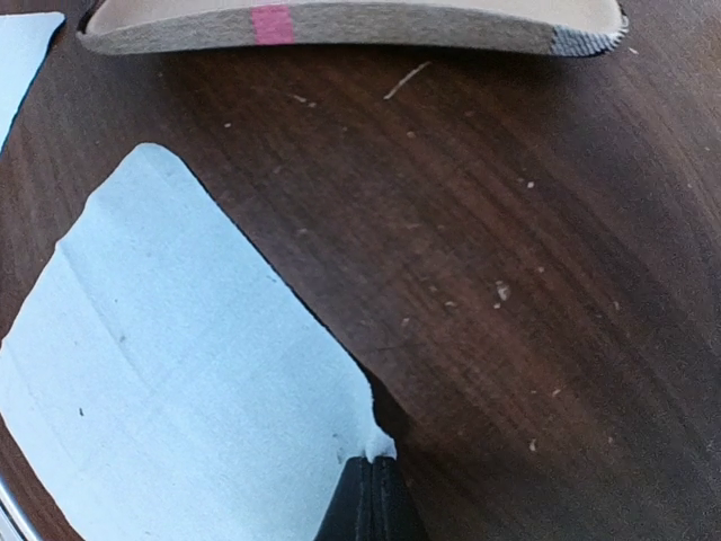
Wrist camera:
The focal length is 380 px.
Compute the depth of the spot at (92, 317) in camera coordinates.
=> ~4.0 in
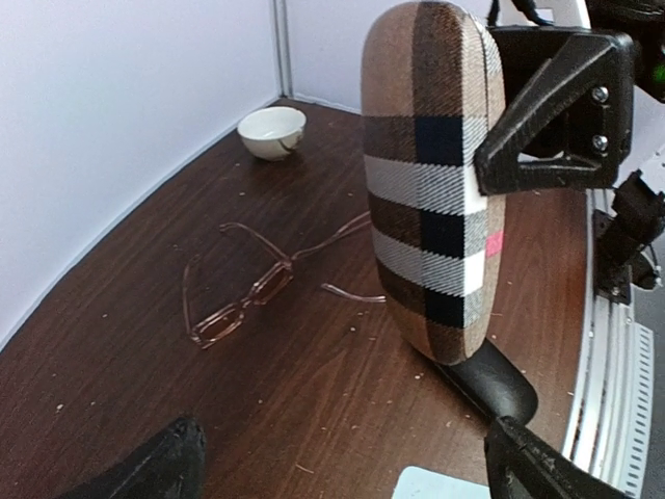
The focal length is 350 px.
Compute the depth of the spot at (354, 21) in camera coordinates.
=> ~24.1 in
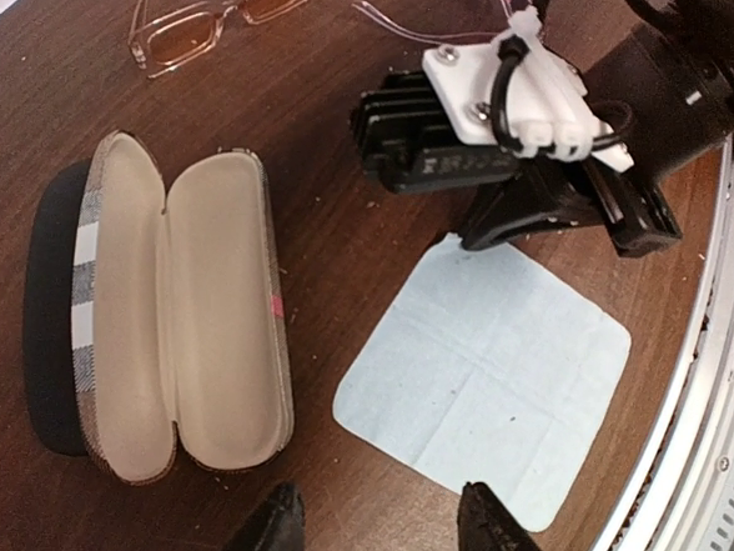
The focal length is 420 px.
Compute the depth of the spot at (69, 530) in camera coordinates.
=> ~6.3 in
